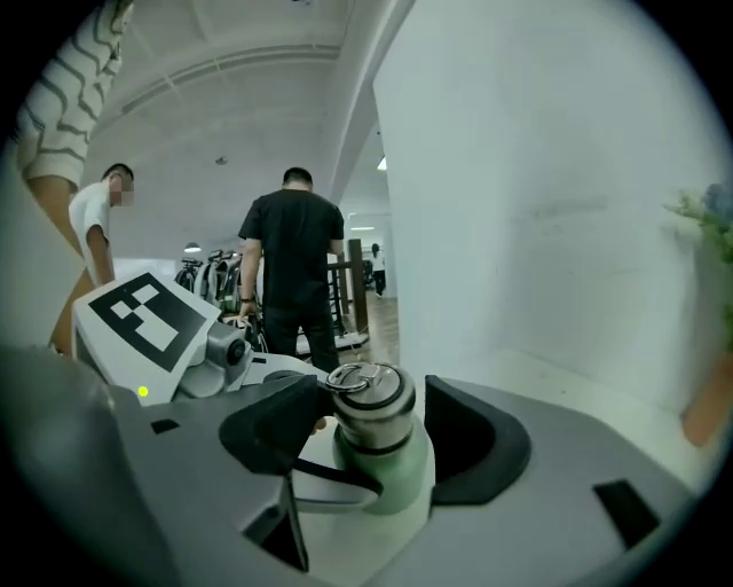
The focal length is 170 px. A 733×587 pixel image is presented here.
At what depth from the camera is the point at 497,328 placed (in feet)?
1.168

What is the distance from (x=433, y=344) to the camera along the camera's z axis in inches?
24.30

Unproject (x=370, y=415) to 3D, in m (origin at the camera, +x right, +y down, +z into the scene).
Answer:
(0.002, 0.061, 0.075)

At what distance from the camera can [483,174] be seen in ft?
1.042

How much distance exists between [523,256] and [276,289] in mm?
984

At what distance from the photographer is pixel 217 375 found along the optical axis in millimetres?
74

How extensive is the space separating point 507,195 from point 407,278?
517mm

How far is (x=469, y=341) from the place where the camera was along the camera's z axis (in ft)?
1.468

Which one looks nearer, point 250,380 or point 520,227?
point 250,380

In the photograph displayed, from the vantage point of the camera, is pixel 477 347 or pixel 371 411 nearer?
pixel 371 411

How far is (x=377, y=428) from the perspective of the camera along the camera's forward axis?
75mm

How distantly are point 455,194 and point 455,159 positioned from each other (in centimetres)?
10.0

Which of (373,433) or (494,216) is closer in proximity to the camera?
(373,433)

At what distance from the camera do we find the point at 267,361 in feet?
0.403

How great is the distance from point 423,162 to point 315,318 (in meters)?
0.906

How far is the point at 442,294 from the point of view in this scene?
543 mm

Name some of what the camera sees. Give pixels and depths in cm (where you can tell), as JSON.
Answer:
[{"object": "metal lid", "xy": [369, 402], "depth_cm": 7.9}, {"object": "small wire ring", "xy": [346, 377]}]

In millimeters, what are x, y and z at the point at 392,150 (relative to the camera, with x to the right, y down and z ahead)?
(118, -677, 686)
